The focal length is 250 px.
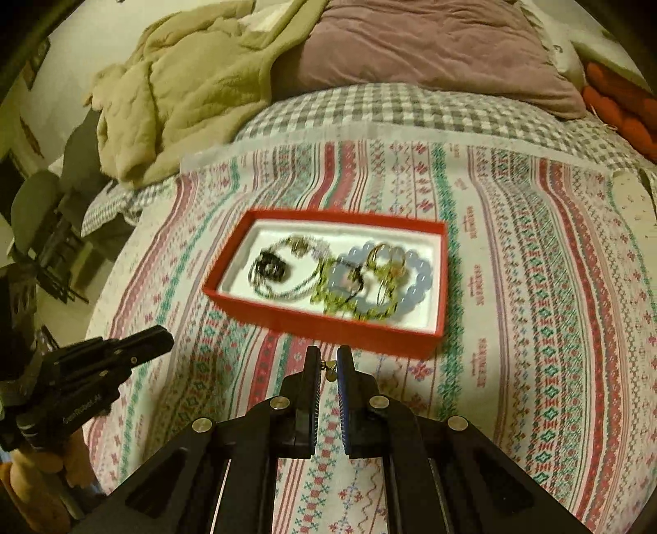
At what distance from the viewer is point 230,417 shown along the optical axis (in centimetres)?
18.4

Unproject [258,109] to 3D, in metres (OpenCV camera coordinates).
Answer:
(-0.151, -0.384, 0.428)

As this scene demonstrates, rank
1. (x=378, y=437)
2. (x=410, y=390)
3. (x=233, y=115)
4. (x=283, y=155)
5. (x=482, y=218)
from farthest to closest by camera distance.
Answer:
(x=233, y=115) → (x=283, y=155) → (x=482, y=218) → (x=410, y=390) → (x=378, y=437)

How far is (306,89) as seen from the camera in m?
0.45

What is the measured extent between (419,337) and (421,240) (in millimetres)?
83

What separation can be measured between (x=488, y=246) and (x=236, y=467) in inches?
9.94

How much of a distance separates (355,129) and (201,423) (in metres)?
0.36

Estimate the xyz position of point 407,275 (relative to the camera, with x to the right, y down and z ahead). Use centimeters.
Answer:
(5.6, -1.0, 17.6)

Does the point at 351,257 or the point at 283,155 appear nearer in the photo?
the point at 351,257

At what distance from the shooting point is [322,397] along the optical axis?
7.12 inches

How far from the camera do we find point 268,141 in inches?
13.27

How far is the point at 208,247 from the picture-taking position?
0.29m

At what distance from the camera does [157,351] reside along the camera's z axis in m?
0.15

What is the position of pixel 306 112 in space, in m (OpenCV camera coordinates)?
(-0.040, -0.300, 0.355)

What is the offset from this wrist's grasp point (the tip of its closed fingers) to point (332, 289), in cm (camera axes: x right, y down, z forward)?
(0.1, -3.6, 4.9)

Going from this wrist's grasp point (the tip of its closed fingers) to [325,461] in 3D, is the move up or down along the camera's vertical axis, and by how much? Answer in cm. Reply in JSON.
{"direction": "down", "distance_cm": 9.0}

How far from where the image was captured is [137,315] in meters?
0.28

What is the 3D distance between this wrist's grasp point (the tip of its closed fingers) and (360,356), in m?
0.07

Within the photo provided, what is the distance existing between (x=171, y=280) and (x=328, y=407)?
24.6cm

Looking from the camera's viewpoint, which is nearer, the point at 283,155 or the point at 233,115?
the point at 283,155

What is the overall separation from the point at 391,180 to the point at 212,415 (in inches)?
12.78

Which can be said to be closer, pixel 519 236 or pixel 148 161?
pixel 519 236

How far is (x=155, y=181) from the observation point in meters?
0.46

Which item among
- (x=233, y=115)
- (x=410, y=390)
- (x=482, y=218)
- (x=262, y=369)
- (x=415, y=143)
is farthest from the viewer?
(x=233, y=115)

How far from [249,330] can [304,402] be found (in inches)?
6.31

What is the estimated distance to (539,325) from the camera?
160 millimetres

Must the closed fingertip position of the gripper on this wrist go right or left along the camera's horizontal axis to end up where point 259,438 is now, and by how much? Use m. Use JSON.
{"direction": "left", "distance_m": 0.020}
